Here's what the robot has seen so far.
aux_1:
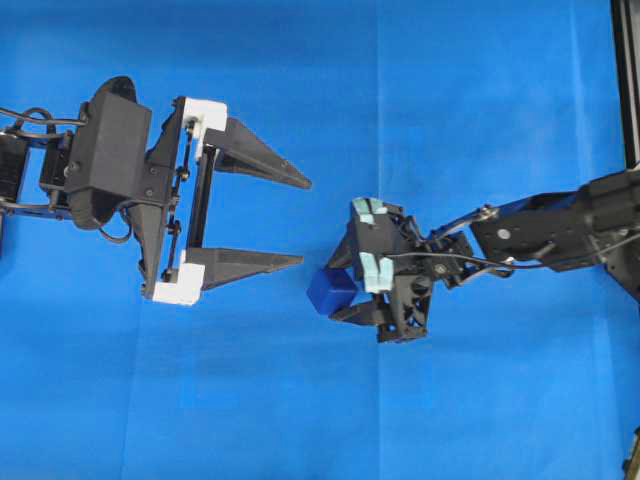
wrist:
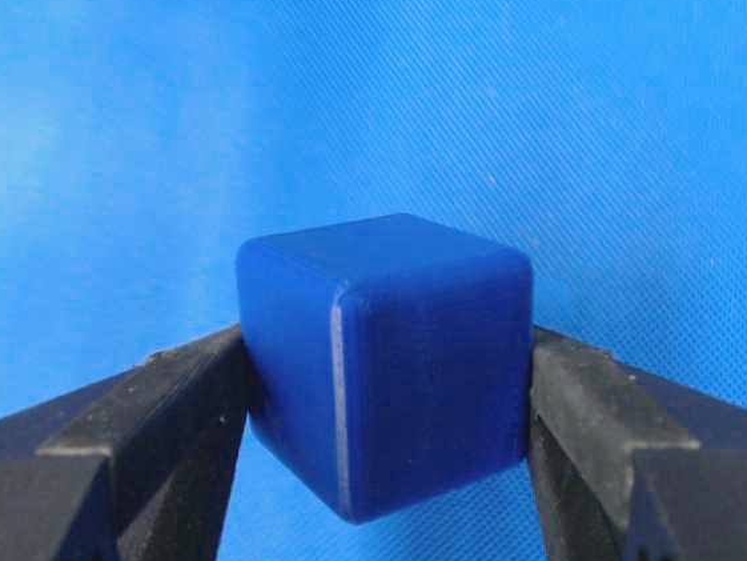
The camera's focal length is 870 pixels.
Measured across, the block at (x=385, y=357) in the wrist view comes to forty-two millimetres.
